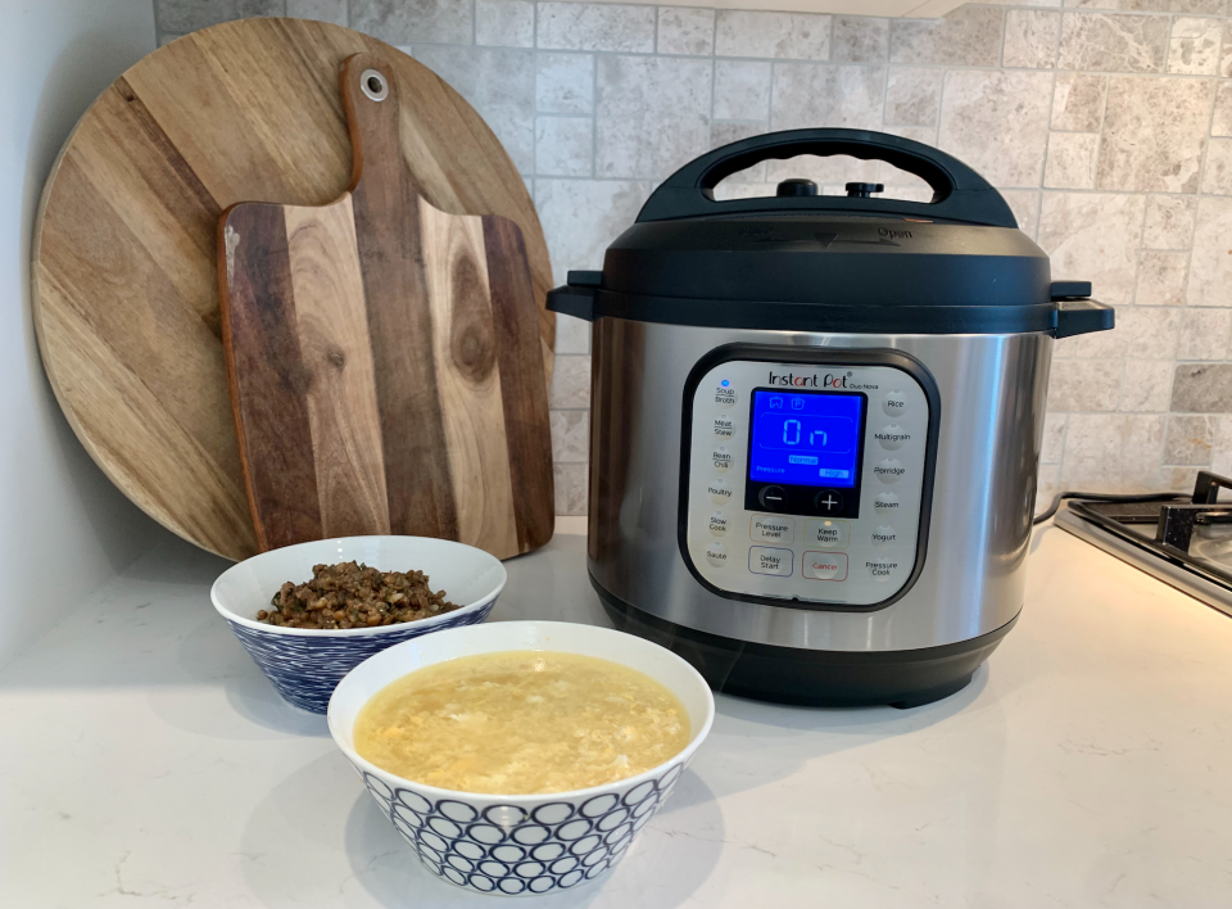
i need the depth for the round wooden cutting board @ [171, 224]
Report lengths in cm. 83
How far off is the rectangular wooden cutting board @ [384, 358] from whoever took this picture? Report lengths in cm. 89
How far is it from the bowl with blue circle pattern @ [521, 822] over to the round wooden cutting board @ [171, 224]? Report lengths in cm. 51
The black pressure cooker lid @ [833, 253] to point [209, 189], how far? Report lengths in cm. 45
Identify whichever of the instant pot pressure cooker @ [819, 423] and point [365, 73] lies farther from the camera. point [365, 73]
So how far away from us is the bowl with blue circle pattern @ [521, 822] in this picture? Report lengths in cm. 52
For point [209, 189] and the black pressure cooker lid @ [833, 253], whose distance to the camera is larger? point [209, 189]
